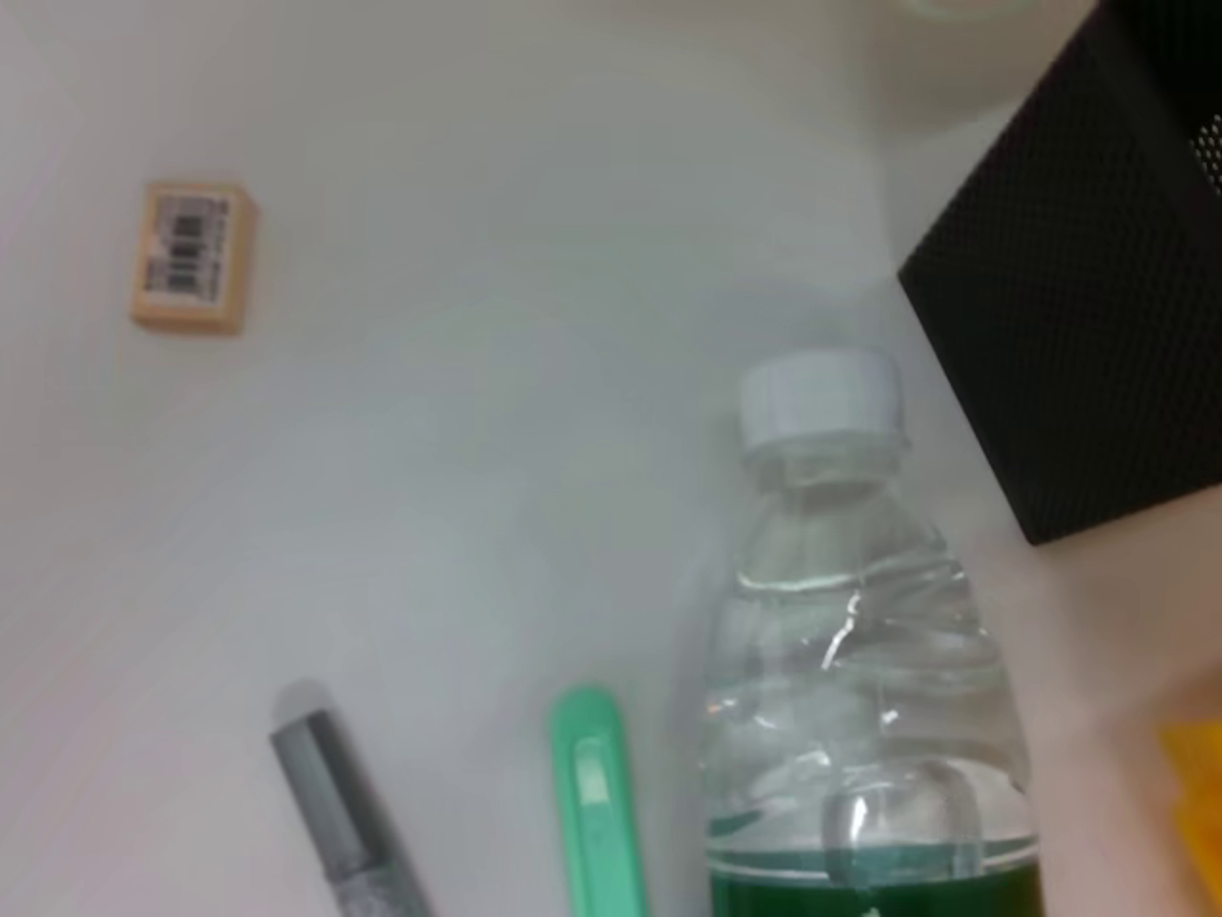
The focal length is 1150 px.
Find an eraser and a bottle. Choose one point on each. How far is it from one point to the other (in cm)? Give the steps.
Eraser: at (193, 255), depth ≈ 25.5 cm
Bottle: at (860, 633), depth ≈ 20.5 cm
Difference in the image plane ≈ 15.5 cm
Depth difference = 25.5 − 20.5 = 5.0 cm
Distance = √(difference in the image plane² + depth difference²) = √(15.5² + 5.0²) = 16.3 cm
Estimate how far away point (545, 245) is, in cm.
27.0
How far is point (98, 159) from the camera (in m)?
0.271
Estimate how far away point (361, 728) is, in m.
0.244
